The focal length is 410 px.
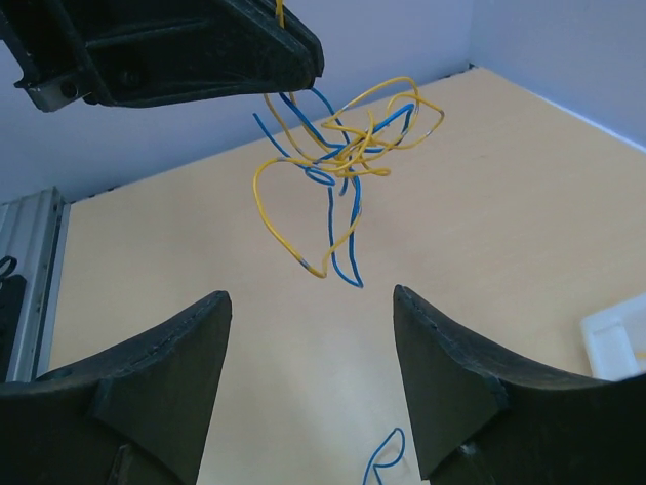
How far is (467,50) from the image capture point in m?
0.733

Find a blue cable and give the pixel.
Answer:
(382, 459)

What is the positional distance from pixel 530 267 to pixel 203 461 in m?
0.338

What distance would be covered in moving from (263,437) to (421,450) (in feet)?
0.790

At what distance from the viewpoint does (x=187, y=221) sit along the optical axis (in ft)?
1.703

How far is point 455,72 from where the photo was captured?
75.3 cm

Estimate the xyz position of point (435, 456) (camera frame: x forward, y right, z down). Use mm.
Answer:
(94, 26, 50)

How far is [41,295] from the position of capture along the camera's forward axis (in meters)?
0.461

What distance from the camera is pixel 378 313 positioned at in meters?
0.380

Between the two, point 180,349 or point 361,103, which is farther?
point 361,103

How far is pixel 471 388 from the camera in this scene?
0.070 metres

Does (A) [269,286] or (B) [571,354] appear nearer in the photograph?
(B) [571,354]

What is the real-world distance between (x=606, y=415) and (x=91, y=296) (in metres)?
0.502

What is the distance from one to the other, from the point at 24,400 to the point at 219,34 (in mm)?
131

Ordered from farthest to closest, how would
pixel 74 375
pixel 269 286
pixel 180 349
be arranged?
pixel 269 286 → pixel 180 349 → pixel 74 375

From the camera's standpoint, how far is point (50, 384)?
6.3cm

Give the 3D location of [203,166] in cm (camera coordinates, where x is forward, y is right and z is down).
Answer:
(60.6, -17.8, -11.3)

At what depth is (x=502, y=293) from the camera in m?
0.374
